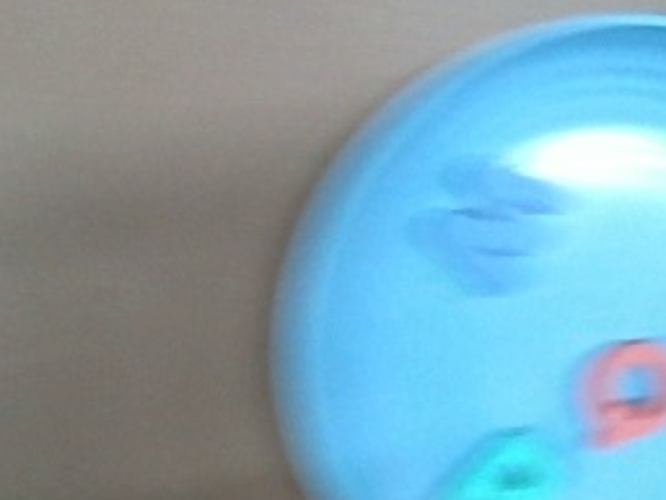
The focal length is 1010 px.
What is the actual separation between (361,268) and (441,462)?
0.069m

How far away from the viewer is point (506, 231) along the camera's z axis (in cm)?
30.6

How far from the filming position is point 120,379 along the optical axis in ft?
1.060

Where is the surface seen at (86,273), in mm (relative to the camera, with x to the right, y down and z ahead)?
(-73, 8, 319)

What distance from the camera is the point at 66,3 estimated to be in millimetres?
308

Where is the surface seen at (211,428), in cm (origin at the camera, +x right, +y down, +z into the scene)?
(-3.8, 5.8, 32.5)

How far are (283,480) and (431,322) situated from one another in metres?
0.072

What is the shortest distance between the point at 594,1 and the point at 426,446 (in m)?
0.147

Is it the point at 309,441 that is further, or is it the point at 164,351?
the point at 164,351

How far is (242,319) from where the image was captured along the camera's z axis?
31.9cm

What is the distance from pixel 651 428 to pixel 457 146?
0.112m

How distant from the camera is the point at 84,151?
31.3cm

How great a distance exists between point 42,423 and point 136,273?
5.7 cm

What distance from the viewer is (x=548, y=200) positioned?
305 millimetres

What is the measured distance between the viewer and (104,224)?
1.038 feet

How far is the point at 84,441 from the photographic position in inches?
12.85

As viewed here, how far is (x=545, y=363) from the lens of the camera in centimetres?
31.3

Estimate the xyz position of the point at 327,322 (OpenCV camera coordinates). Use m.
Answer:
(-0.001, 0.022, 0.302)

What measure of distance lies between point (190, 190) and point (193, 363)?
0.177ft
